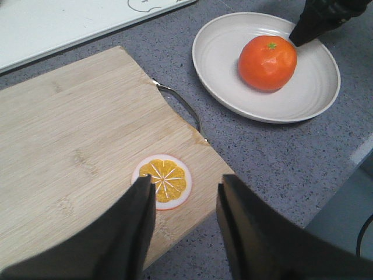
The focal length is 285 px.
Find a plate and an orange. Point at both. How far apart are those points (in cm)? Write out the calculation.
Plate: pixel (215, 52), depth ≈ 41.4 cm
Orange: pixel (267, 61), depth ≈ 35.3 cm
Difference in the image plane ≈ 6.4 cm
Depth difference = 41.4 - 35.3 = 6.1 cm
Straight-line distance = sqrt(difference in the image plane^2 + depth difference^2) = sqrt(6.4^2 + 6.1^2) = 8.8 cm
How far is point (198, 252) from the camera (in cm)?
26.4
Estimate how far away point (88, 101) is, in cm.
32.3
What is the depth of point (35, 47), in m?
0.375
